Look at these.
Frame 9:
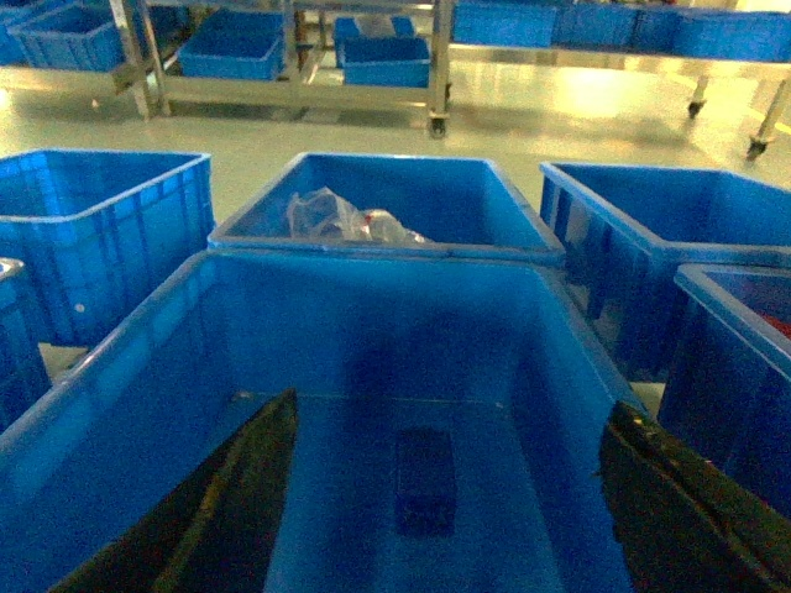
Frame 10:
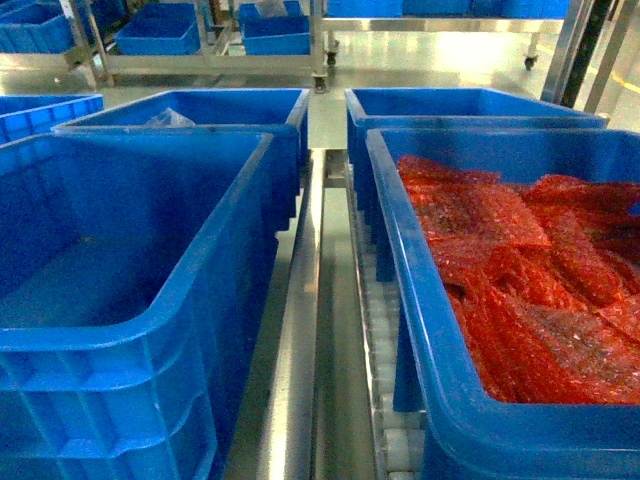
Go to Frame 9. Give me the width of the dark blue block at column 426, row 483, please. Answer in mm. 42 millimetres
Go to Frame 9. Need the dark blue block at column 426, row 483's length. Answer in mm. 82 millimetres
